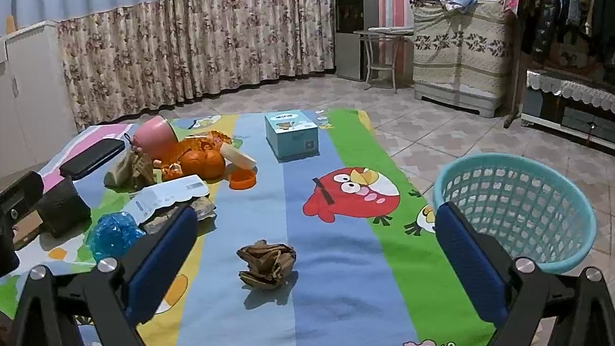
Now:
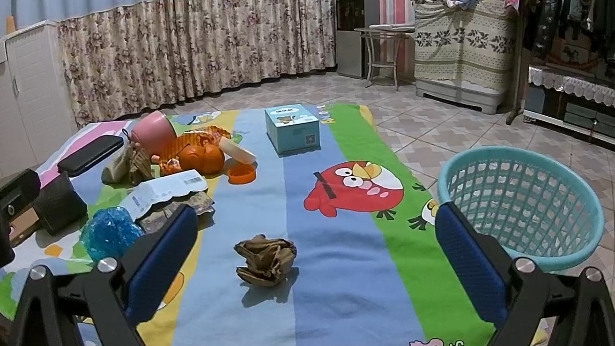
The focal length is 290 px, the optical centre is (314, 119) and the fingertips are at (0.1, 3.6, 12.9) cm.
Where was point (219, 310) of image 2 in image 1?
[221, 312]
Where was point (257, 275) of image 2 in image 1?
[259, 279]
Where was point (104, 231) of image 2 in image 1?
[109, 235]
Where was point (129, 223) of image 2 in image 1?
[134, 228]
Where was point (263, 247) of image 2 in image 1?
[264, 252]
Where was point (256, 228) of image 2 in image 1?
[257, 233]
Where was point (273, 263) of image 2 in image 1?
[274, 267]
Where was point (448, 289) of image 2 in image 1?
[439, 293]
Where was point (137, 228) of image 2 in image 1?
[142, 232]
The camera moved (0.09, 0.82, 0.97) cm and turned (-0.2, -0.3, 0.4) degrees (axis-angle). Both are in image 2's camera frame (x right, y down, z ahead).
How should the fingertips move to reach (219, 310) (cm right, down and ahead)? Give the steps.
In image 1: (221, 312)
Lens distortion: too large to triangulate
Estimated depth: about 18.5 cm
Right of the camera: about -7.6 cm
Down from the camera: about 15.2 cm
Offset = (right, down, depth) - fingertips = (-7.6, 15.2, 18.5) - (0.1, 3.6, 12.9) = (-7.7, 11.6, 5.6) cm
Between the fingers? no
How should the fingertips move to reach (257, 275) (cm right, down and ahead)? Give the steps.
In image 1: (259, 279)
Lens distortion: too large to triangulate
Estimated depth: about 20.1 cm
Right of the camera: about -4.5 cm
Down from the camera: about 12.2 cm
Offset = (right, down, depth) - fingertips = (-4.5, 12.2, 20.1) - (0.1, 3.6, 12.9) = (-4.6, 8.6, 7.2) cm
Between the fingers? no
